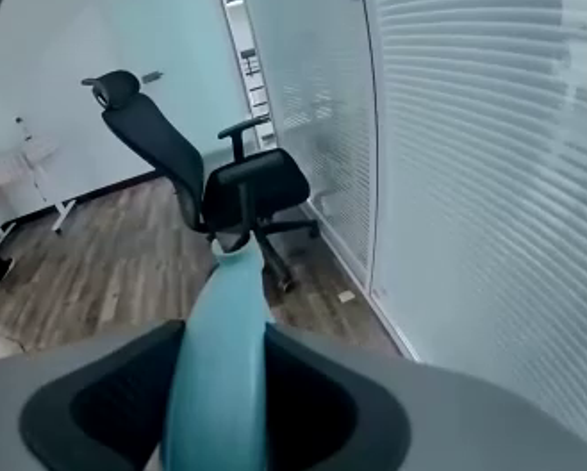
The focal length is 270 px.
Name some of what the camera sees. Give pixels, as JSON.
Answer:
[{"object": "handle", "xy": [213, 461]}]

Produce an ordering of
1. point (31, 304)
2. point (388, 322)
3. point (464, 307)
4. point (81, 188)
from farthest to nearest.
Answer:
point (81, 188) > point (31, 304) > point (388, 322) > point (464, 307)

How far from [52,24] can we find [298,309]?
3.01 metres

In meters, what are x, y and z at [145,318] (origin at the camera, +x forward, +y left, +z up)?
(1.215, 0.728, -0.447)

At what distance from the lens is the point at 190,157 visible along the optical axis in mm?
1161

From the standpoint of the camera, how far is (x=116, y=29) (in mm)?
1570

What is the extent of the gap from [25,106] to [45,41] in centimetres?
67.5

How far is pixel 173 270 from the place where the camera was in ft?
4.84

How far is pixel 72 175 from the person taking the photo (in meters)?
2.12

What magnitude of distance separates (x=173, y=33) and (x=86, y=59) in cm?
86.2

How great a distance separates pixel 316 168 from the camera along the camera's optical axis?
130.1 cm

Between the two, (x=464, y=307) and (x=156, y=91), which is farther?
(x=156, y=91)

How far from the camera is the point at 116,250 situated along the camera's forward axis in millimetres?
1661

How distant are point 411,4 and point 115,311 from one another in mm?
1726

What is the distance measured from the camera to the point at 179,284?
1390 mm

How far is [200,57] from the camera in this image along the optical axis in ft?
6.56

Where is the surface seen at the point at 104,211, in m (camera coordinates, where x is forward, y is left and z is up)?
(2.122, 1.776, 0.187)

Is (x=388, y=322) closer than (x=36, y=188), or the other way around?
(x=388, y=322)
